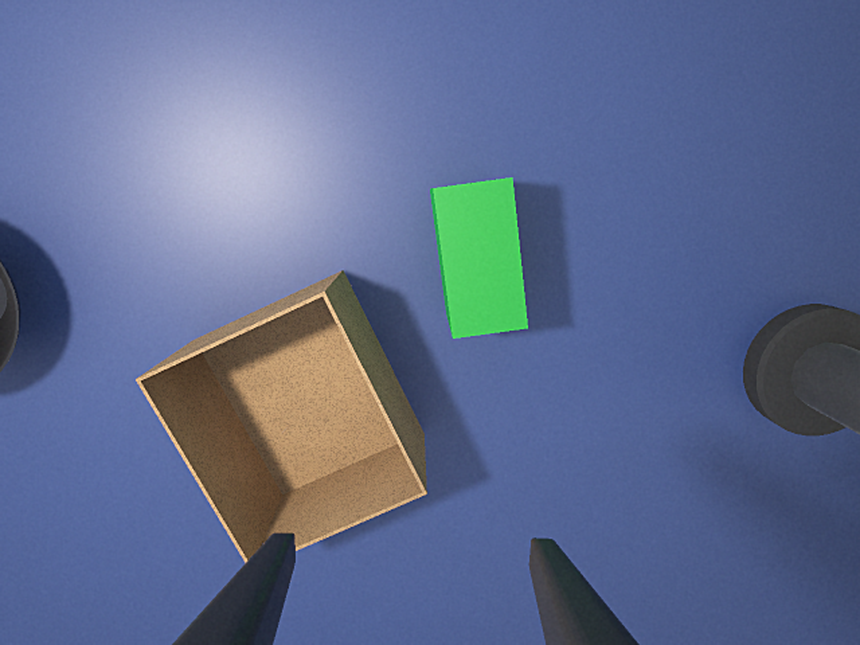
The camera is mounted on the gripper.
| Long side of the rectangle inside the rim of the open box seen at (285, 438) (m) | 0.125 |
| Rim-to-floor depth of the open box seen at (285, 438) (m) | 0.084 |
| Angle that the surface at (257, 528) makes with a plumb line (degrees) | 0 |
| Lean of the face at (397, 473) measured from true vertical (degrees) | 0 |
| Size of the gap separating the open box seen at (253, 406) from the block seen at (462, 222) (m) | 0.050 |
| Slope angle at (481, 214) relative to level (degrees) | 0 |
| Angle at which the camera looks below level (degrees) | 77 |
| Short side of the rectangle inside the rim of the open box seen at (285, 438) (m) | 0.109 |
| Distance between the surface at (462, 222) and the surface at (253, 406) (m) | 0.201 |
